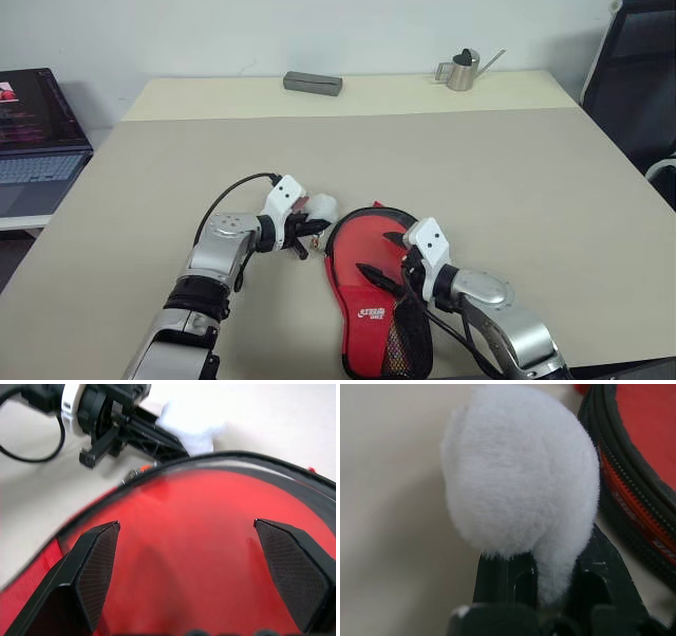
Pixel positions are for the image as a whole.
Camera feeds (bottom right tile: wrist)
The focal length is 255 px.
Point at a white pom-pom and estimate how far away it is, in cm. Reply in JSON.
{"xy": [522, 473], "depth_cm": 5.7}
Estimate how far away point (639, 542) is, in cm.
10.0
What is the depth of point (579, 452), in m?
0.061
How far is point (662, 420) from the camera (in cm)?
12.6
